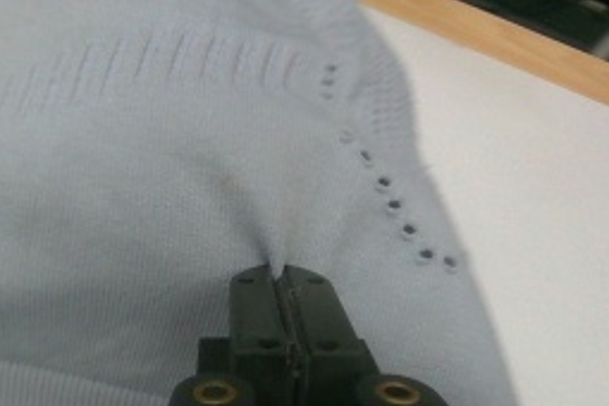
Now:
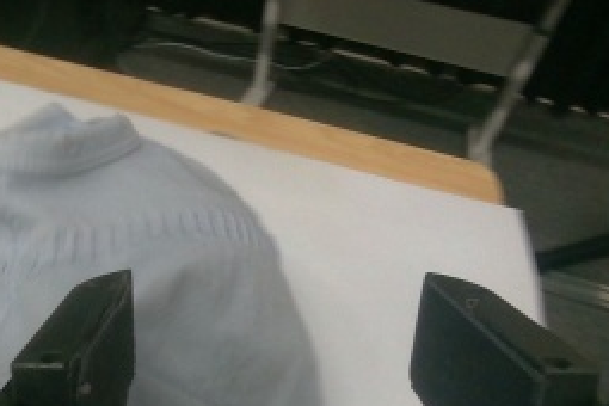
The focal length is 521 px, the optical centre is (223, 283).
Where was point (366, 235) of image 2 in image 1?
[591, 181]
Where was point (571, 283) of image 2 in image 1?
out of view
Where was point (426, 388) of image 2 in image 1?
on the gripper
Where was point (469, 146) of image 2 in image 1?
hidden
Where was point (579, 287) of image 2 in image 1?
out of view
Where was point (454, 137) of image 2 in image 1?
hidden
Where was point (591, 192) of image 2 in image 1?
out of view
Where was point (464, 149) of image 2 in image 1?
hidden
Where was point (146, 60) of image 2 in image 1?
out of view
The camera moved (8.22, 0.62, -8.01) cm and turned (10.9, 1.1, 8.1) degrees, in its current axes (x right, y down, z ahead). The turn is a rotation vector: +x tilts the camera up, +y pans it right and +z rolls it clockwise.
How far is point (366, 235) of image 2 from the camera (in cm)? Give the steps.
Same point in image 1: (591, 181)
Lens distortion: small
Corrected for the turn = (591, 181) rotated by (-10.9, -1.1, -8.1) degrees = (556, 234)
Parallax in x = 556 − 366 = 190 px
Pixels from centre = 556 − 223 = 333 px
Depth = (focal length × move right − pixels from centre × move ahead) ÷ parallax = (521 × 8.22 − 333 × (-8.01)) ÷ 190 = (4282.62 − (-2667.33)) ÷ 190 = 6949.95 ÷ 190 = 36.6 cm
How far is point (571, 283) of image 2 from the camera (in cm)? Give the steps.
Same point in image 1: out of view, so can't triangulate
Depth by eye ≈ 129.7 cm
